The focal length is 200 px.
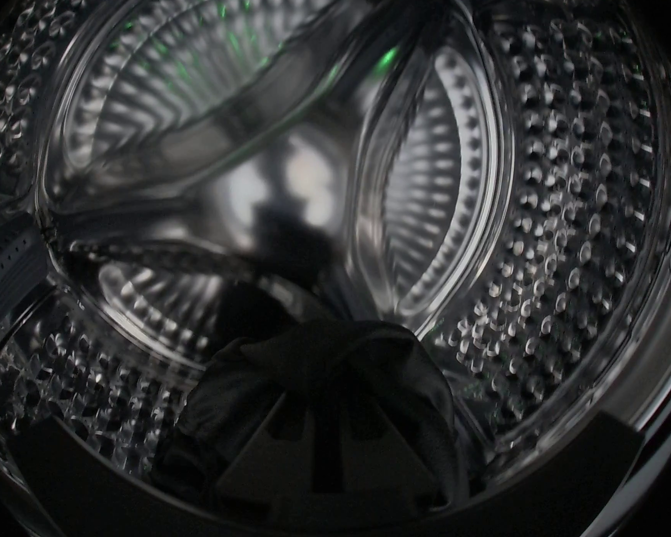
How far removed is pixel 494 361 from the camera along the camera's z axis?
0.188m

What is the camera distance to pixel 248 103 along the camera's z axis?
3.30 inches

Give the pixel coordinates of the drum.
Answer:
(569,194)

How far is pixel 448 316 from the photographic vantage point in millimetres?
250

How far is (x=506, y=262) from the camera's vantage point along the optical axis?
0.659 feet

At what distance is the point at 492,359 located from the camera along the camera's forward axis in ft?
0.628

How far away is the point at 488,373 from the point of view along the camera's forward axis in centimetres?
18.9
